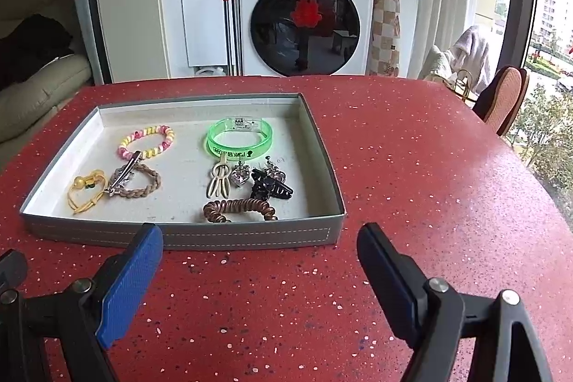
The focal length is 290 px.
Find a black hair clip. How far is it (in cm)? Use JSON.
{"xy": [267, 187], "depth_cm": 25.2}
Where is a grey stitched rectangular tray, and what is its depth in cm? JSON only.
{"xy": [311, 219], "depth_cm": 19.7}
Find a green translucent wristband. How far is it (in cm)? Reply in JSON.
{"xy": [244, 125], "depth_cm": 35.0}
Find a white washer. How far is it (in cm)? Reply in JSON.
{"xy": [306, 1], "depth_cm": 110.7}
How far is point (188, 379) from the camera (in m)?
0.13
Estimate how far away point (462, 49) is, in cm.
68.2
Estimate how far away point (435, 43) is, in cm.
97.4
